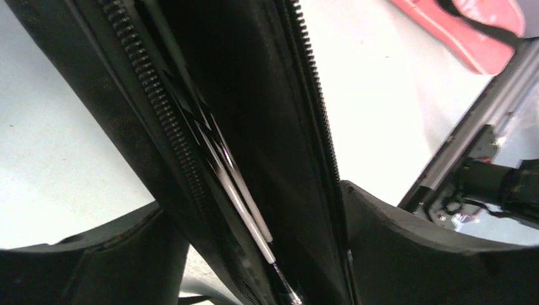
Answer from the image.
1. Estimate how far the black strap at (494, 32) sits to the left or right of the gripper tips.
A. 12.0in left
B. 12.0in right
B
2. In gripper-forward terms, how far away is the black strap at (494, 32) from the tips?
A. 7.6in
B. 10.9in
B
